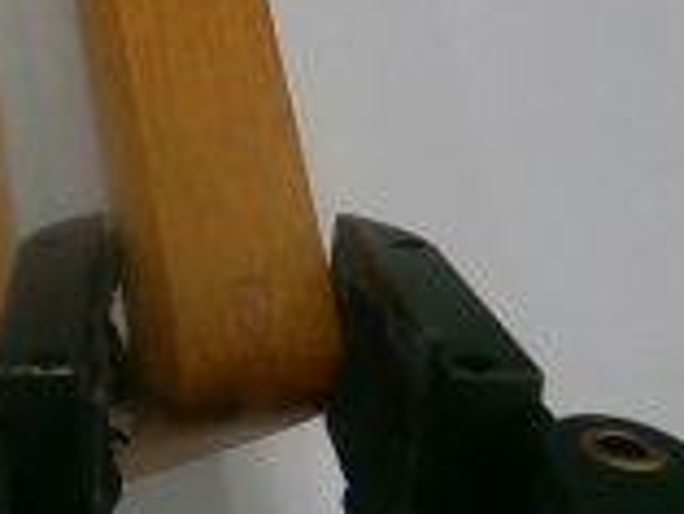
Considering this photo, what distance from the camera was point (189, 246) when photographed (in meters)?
0.094

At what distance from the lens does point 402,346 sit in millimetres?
87

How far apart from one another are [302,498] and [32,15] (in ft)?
0.433

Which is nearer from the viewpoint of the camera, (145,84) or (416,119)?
(145,84)

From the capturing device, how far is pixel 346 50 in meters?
0.285

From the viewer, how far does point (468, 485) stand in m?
0.081

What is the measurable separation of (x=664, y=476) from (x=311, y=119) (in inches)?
8.07

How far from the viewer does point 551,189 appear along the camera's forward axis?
31.2 centimetres

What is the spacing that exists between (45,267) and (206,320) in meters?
0.017

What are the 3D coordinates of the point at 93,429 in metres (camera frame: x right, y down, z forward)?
(-0.020, 0.014, 0.074)

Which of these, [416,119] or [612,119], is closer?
[416,119]

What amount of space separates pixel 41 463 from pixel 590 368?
242mm

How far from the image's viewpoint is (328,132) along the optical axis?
10.67 inches

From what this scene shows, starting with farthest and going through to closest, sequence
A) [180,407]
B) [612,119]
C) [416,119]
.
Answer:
[612,119]
[416,119]
[180,407]

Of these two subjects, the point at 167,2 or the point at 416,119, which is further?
the point at 416,119

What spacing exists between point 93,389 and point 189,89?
3.7 centimetres

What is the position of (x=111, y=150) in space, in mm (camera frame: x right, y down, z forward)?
(-25, -12, 100)

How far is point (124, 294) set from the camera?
0.097 meters

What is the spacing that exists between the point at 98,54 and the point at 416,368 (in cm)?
4.9

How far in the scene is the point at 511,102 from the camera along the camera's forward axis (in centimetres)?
31.6

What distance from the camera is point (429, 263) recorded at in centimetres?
9.8

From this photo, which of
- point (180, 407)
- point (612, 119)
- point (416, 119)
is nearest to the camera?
point (180, 407)

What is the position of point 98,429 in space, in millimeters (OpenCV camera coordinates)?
(-20, 14, 75)
